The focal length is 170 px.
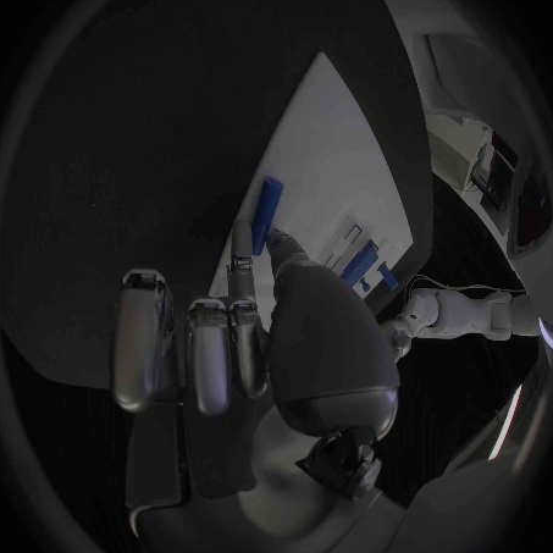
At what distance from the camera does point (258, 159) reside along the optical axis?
105 millimetres

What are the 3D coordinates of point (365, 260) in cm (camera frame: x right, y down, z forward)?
(11.3, -1.6, 19.2)

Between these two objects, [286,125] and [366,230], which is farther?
[366,230]

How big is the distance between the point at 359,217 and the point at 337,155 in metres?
0.083

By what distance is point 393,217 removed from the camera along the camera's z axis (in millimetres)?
215

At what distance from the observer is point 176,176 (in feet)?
0.295

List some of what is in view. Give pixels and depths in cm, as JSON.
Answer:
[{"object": "board", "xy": [333, 147], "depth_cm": 11.5}, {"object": "blue bar", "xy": [266, 211], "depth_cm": 12.2}, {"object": "blue block", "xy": [358, 266], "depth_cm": 19.7}]

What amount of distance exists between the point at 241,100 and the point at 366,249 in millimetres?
184

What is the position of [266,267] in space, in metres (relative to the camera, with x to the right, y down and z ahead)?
(-0.010, -0.007, 0.173)

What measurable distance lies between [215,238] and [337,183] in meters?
0.118

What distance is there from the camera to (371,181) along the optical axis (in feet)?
0.504

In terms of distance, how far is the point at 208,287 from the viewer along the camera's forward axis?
0.163 meters

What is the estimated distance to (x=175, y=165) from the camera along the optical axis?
0.085m

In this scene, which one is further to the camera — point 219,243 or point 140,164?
point 219,243

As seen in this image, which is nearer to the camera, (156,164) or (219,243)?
(156,164)

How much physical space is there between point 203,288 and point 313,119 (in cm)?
15.8

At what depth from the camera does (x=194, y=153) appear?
87 millimetres

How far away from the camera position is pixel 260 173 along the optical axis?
0.110m
